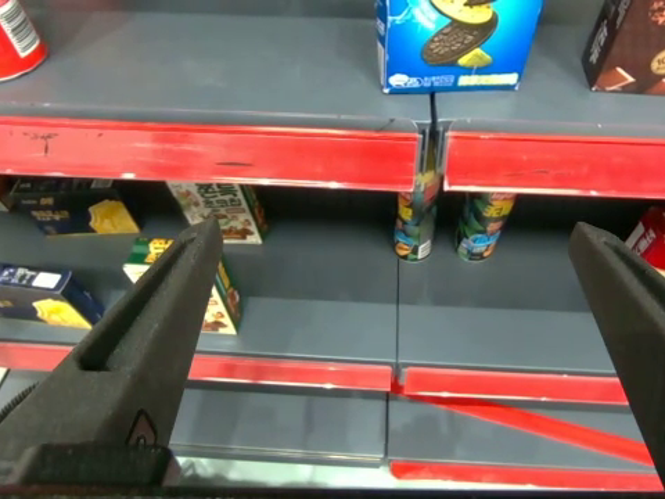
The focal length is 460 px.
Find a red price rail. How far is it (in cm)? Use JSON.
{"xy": [175, 146], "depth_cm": 31.5}
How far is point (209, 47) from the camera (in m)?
0.359
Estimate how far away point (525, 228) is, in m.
0.736
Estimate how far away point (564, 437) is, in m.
0.879
